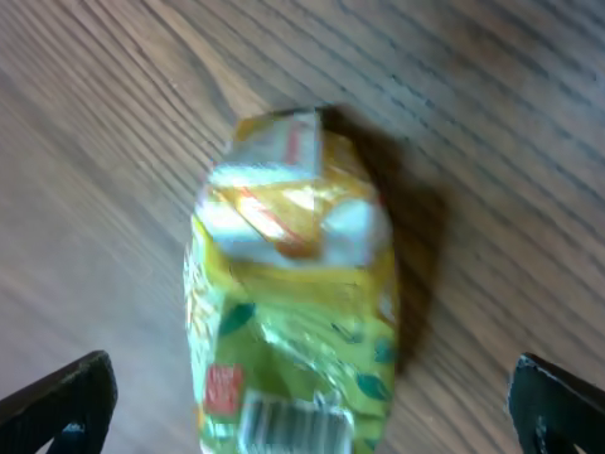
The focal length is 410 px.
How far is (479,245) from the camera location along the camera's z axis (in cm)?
13.6

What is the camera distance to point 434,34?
12.0 centimetres

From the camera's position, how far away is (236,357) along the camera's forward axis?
11.5 centimetres

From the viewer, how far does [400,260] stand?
0.147m

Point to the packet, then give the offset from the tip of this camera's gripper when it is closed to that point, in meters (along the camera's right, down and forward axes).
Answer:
[290,290], offset (-0.005, -0.017, 0.017)

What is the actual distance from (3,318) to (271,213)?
21.3 centimetres

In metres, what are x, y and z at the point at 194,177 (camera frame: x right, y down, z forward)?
(-0.043, -0.020, 0.162)

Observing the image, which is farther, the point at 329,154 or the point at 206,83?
the point at 206,83

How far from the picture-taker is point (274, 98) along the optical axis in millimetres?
142

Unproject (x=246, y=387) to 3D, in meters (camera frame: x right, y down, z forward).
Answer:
(-0.016, 0.045, 0.116)

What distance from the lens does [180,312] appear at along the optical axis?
7.41 inches

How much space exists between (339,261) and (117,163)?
0.113m

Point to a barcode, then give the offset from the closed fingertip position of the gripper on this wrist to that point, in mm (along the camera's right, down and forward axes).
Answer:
(290,424), offset (-5, 23, 23)

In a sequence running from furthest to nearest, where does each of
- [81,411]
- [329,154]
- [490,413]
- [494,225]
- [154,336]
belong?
1. [154,336]
2. [490,413]
3. [494,225]
4. [329,154]
5. [81,411]

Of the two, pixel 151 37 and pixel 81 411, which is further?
pixel 151 37

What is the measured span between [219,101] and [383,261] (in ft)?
0.275

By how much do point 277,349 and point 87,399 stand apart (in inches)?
1.94

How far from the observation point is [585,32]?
0.108 meters

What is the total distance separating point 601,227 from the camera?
122mm
